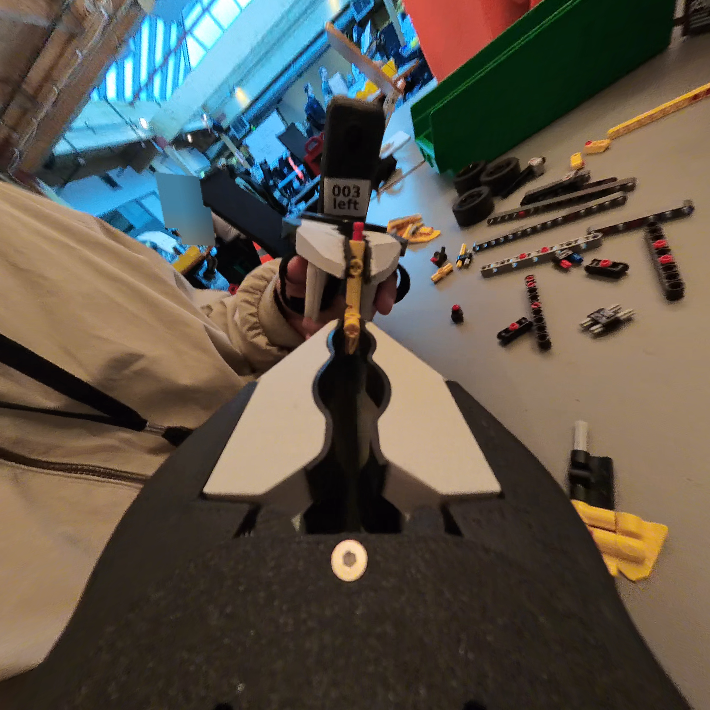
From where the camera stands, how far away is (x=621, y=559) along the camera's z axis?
0.12 metres

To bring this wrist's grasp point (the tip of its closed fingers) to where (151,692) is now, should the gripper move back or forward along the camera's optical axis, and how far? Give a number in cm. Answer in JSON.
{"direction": "back", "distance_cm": 11.5}

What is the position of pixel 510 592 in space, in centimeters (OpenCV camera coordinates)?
(2.4, 3.6, 4.6)

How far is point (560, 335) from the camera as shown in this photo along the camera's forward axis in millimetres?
196

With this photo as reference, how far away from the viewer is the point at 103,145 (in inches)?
183.95

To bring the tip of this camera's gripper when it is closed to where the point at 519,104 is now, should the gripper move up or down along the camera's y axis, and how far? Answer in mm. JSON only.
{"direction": "up", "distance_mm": 310}

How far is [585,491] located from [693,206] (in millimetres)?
207

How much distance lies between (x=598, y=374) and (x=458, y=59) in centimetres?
81.9

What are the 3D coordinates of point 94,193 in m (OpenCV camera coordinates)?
(-4.356, -2.701, 4.974)

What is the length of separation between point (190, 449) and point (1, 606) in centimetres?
18.4

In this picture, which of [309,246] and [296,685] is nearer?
[296,685]

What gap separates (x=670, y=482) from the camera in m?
0.12

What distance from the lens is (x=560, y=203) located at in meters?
0.28

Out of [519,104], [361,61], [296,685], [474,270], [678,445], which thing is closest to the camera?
[296,685]

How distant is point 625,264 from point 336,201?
217mm

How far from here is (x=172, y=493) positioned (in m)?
0.06

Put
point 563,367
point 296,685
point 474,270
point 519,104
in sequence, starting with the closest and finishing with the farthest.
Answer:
point 296,685 → point 563,367 → point 474,270 → point 519,104

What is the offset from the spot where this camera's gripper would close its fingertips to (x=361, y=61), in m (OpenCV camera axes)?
(0.016, -0.722, 0.596)

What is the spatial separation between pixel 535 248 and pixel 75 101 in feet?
19.69

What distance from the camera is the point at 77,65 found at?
136.59 inches

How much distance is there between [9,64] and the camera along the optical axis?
3.34 m

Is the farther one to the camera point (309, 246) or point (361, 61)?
point (361, 61)

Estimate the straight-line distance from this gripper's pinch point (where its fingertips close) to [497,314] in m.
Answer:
0.14

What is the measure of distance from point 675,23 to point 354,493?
2.186 feet

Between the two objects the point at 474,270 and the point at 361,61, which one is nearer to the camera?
the point at 474,270

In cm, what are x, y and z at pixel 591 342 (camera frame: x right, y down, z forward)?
(14.4, -0.8, 18.1)

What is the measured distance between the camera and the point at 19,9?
113.14 inches
